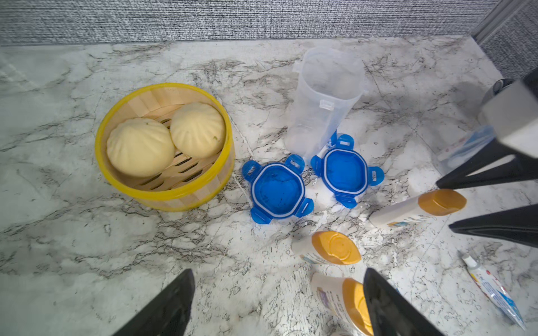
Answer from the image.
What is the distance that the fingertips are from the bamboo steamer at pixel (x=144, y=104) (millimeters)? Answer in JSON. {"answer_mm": 292}
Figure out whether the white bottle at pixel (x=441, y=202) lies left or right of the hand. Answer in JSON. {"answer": "right"}
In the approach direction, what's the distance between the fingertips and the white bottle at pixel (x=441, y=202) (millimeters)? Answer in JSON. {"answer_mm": 97}
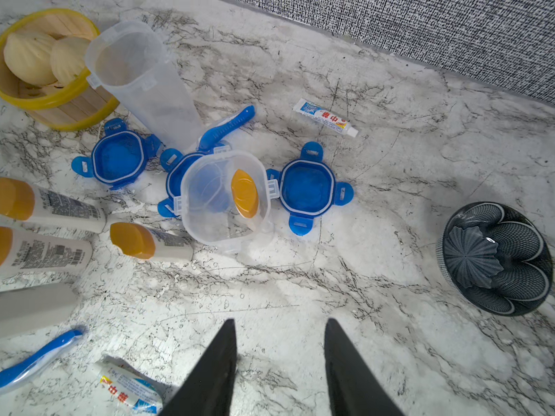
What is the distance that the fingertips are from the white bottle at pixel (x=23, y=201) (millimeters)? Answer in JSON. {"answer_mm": 296}
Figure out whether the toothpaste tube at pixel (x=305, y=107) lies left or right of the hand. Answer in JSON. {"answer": "right"}
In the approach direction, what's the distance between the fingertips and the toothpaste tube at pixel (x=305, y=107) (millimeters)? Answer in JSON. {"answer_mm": 342}
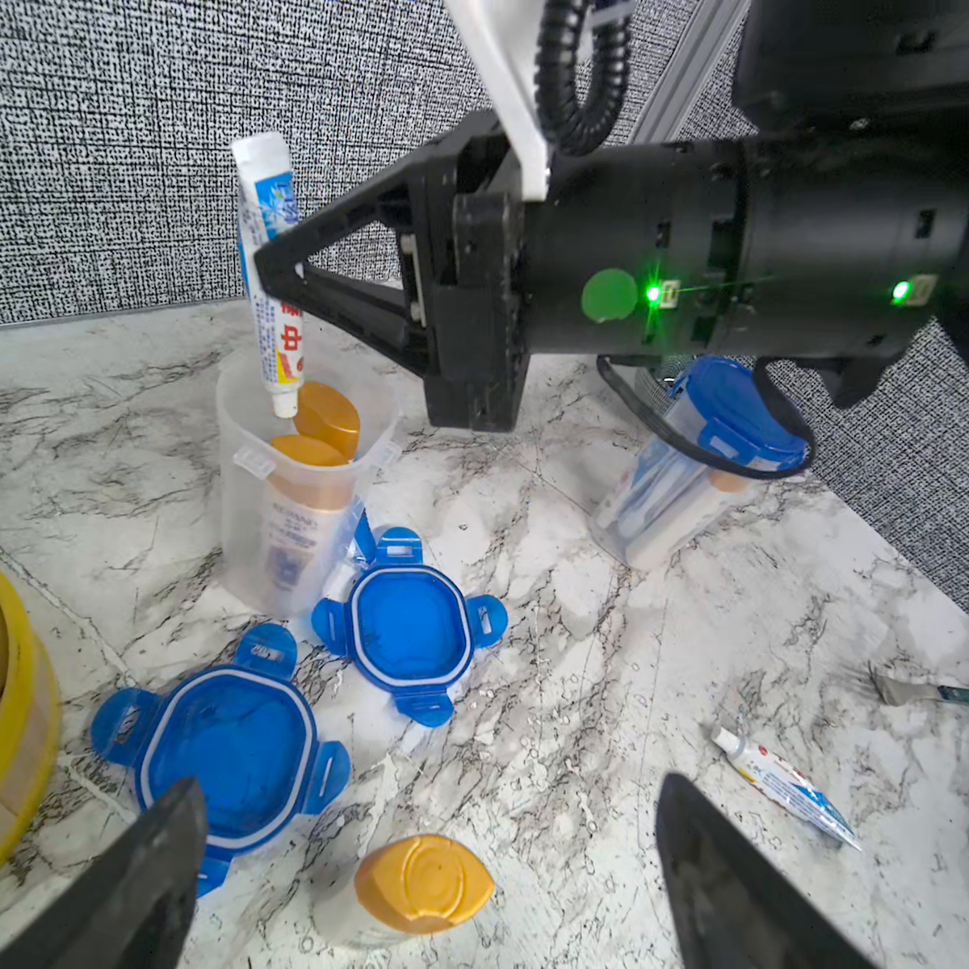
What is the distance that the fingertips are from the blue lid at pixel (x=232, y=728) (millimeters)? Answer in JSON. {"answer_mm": 216}
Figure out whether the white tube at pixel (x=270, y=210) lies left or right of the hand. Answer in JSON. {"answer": "left"}
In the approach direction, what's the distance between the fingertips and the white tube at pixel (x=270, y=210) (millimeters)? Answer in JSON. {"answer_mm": 137}
